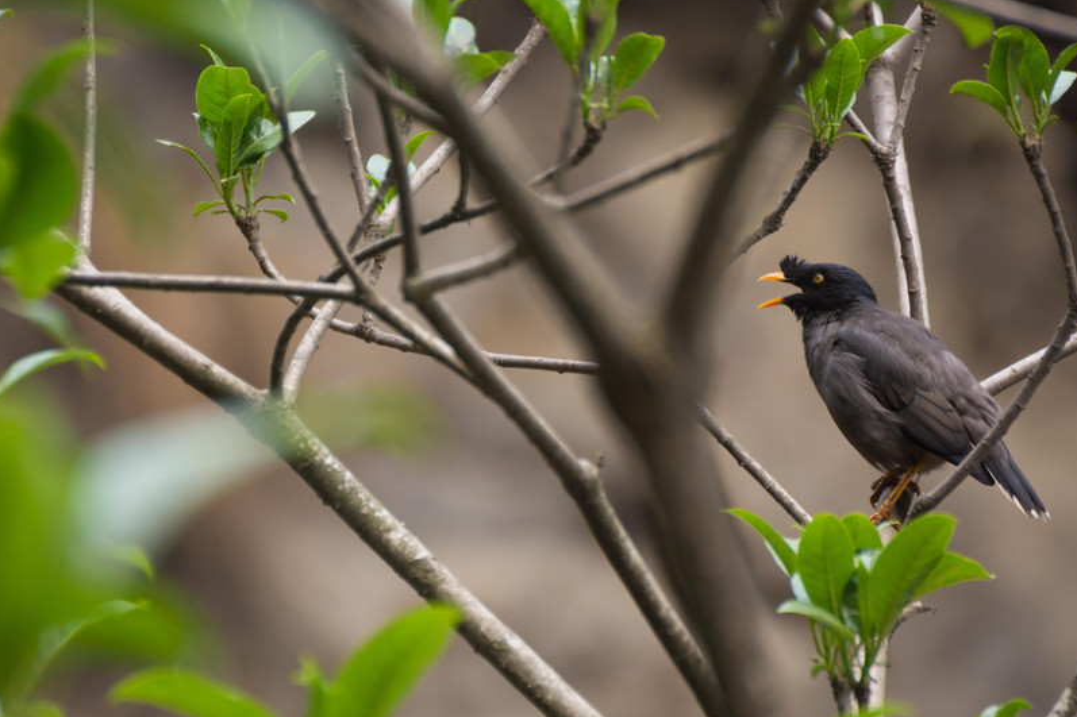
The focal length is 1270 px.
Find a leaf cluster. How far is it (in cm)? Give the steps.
Pixel: (862, 582)
Edges: (781, 604), (979, 563)
Apparent size = sqrt((979 - 781)**2 + (604 - 563)**2) = 202 px
True size ~ 11.7 cm
Distance = focal length * true size / apparent size = 1270 * 11.7 / 202 = 73.6 cm
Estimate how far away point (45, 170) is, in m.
0.516
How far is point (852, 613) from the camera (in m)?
0.750
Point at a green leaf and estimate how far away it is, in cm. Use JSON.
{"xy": [216, 714], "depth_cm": 52.6}
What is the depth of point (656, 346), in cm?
45.1
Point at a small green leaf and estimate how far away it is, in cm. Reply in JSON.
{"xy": [370, 694], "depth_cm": 52.8}
